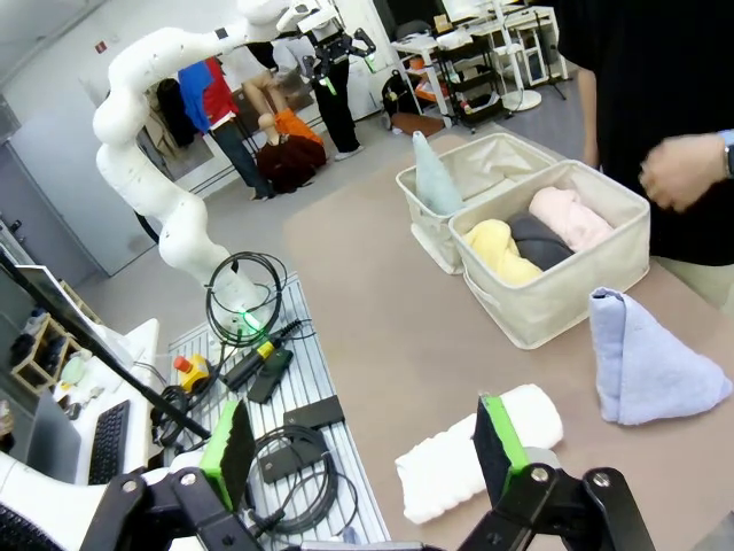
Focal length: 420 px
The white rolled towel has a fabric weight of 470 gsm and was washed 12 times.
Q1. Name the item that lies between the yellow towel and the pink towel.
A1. the dark grey towel

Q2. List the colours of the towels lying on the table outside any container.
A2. white, light blue

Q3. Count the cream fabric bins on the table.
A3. There are two cream fabric bins.

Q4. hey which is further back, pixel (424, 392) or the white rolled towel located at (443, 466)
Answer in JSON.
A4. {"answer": "pixel (424, 392)"}

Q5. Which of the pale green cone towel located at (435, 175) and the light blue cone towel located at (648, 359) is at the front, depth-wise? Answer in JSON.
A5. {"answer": "light blue cone towel"}

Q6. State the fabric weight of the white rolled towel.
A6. 470 gsm

